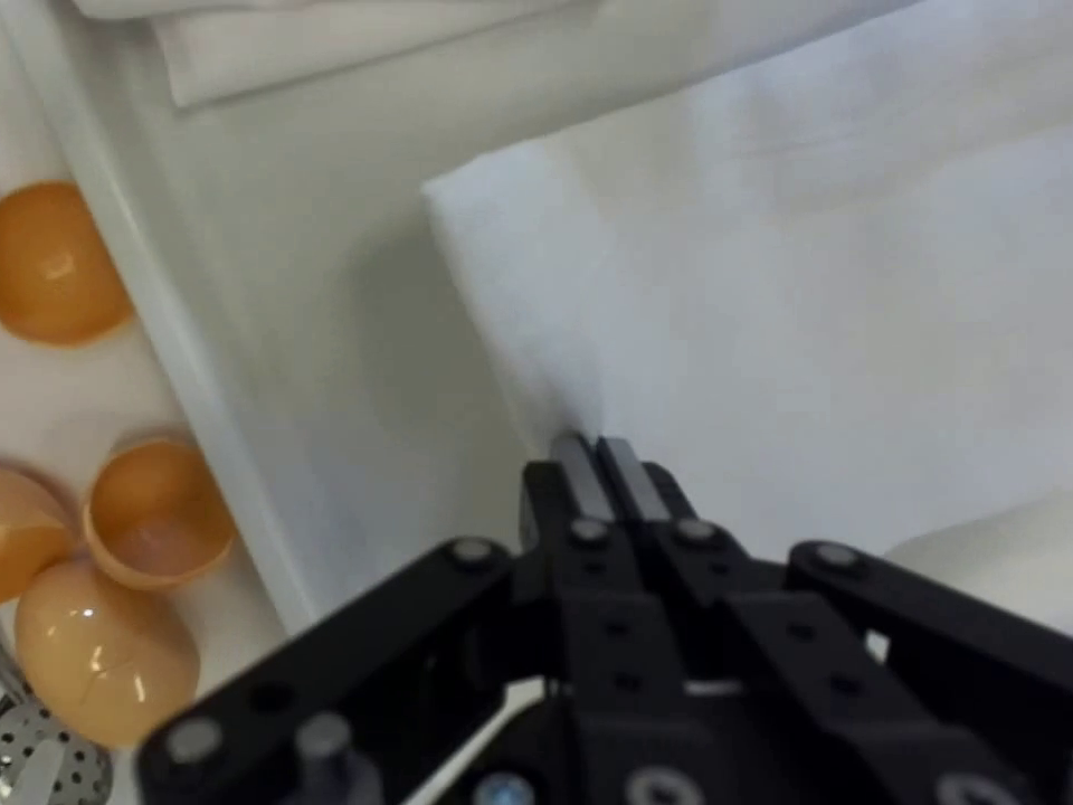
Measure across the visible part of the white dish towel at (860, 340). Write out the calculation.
True span ≈ 14.3 cm
Endpoints: (775, 58), (919, 533)
Apparent span = √((919 - 775)² + (533 - 58)²) = 496 px
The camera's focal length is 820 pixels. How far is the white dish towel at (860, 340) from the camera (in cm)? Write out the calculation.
Distance from the camera = focal length × true span / apparent span = 820 × 14.3 / 496 = 23.6 cm
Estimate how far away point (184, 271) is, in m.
0.232
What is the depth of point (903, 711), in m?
0.085
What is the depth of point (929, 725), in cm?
8.1
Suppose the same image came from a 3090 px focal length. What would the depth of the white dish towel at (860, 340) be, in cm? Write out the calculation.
Distance from the camera = focal length × true span / apparent span = 3090 × 14.3 / 496 = 89.1 cm
